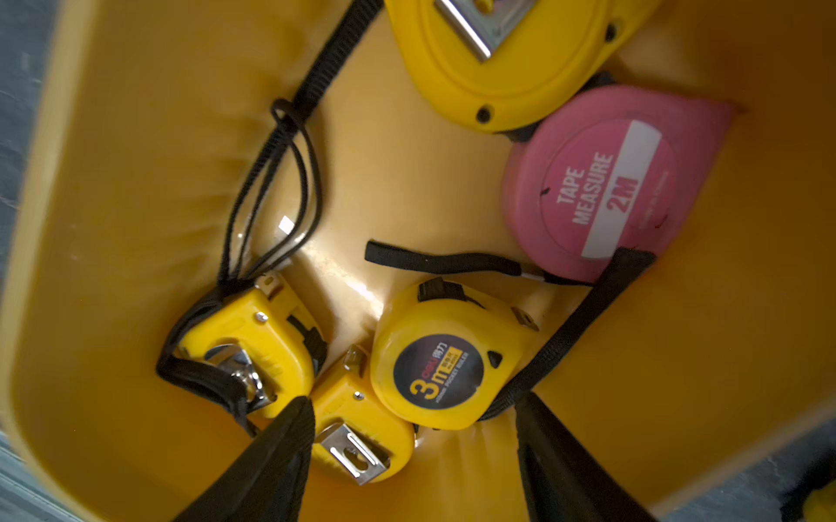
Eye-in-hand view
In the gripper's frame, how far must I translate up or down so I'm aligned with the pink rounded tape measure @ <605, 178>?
In the end effector's frame, the vertical correction needed to align with the pink rounded tape measure @ <605, 178> is 6.5 centimetres up.
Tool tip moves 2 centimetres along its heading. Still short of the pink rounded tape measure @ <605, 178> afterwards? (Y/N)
Y.
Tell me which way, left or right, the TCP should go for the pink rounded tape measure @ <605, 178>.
To center on the pink rounded tape measure @ <605, 178>, the arm must translate right.
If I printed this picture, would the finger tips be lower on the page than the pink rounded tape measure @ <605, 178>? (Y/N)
Y.
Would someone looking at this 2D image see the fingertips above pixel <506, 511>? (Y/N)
Y.
